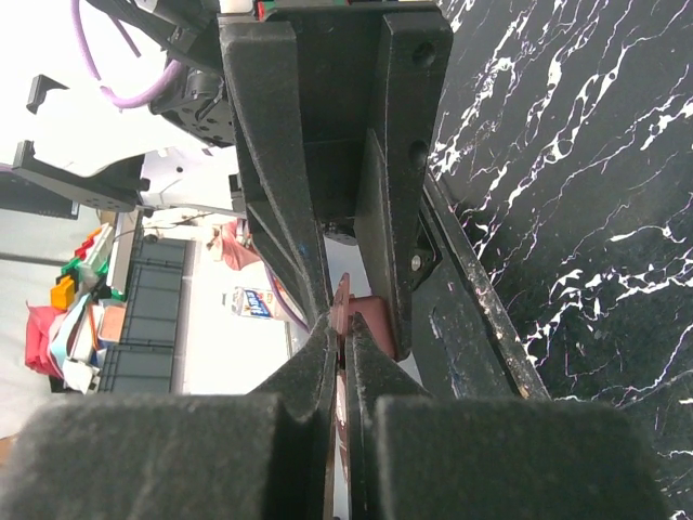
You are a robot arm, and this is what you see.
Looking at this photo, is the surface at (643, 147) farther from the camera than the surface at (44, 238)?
No
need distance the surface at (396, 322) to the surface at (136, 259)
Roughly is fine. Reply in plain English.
approx 118 inches
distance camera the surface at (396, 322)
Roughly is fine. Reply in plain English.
Around 6 inches.
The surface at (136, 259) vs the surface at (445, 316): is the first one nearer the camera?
No
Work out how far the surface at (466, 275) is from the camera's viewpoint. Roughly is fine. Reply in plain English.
I'd say 19 inches.
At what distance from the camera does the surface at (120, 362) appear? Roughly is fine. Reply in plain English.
88 inches or so.
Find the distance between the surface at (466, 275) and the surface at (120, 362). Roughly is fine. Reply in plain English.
I get 90 inches.
